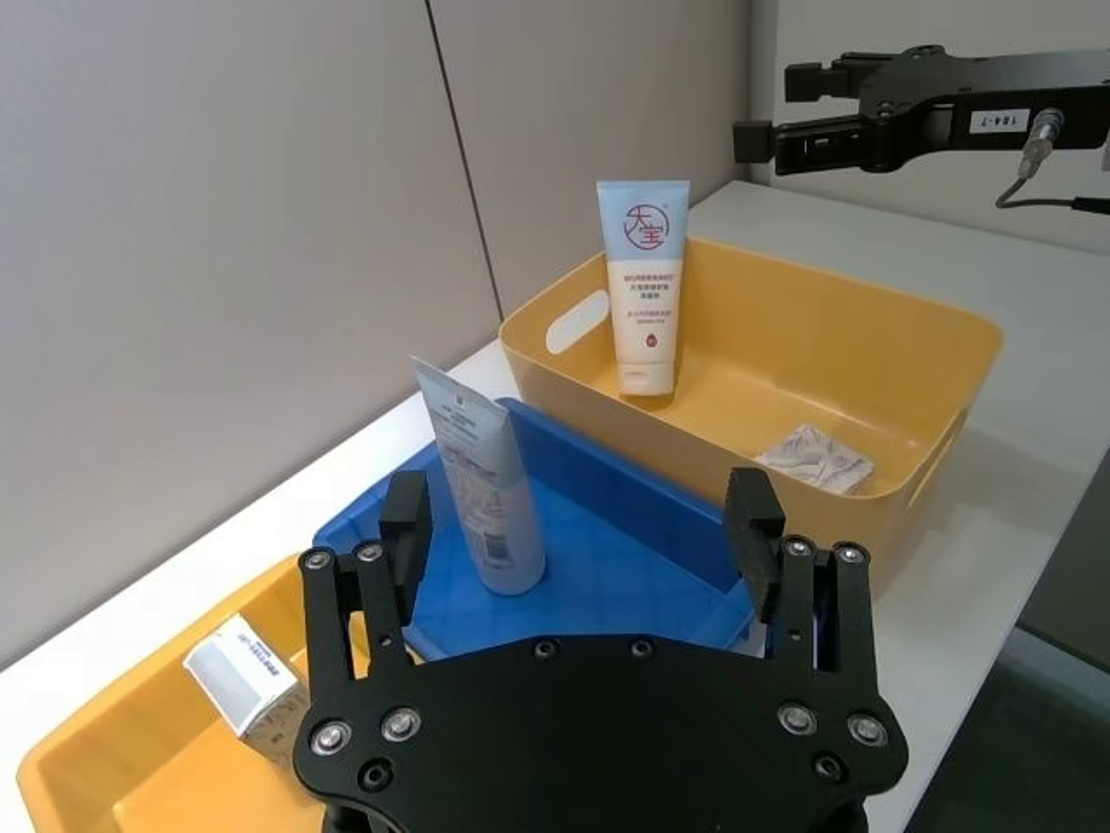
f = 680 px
What's the actual width across the red logo at pixel (647,228), in inches? Answer in a sentence.
The red logo at pixel (647,228) measures 1.3 in across.

What's the range from the camera to the red logo at pixel (647,228), in inches? Answer in a sentence.
The depth of the red logo at pixel (647,228) is 19.7 in.

Out of the small beige carton at pixel (252,679) and the pale-blue tube at pixel (477,495), which is closer in? Answer in a sentence.
Of the small beige carton at pixel (252,679) and the pale-blue tube at pixel (477,495), the lower depth value goes to the small beige carton.

Estimate the distance from the camera to the flat white printed pouch at pixel (814,459). Report lengths in inches. Answer in a sentence.
Seen from the camera, the flat white printed pouch at pixel (814,459) lies at a depth of 20.0 in.

